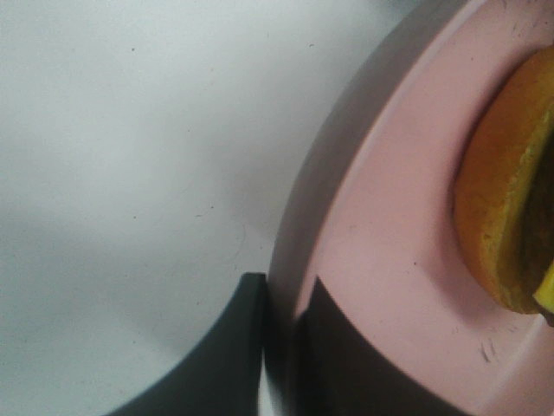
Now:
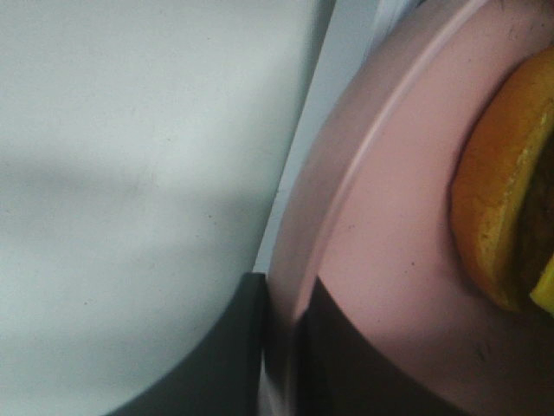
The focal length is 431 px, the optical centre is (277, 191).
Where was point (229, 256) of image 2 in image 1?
hidden
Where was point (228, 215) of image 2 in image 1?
hidden
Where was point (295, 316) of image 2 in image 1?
moved
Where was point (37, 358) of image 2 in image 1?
hidden
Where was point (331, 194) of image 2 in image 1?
moved
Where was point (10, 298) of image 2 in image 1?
hidden
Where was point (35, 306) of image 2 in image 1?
hidden
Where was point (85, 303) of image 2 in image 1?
hidden
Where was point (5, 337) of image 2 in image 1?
hidden
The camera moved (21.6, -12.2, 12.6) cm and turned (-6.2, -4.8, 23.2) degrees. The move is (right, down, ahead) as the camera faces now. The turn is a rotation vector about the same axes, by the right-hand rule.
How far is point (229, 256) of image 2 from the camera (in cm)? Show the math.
Same point in image 1: hidden, so can't triangulate
Depth by eye ≈ 20.9 cm
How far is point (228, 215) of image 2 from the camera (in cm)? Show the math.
Same point in image 1: hidden, so can't triangulate
Depth by eye ≈ 20.4 cm
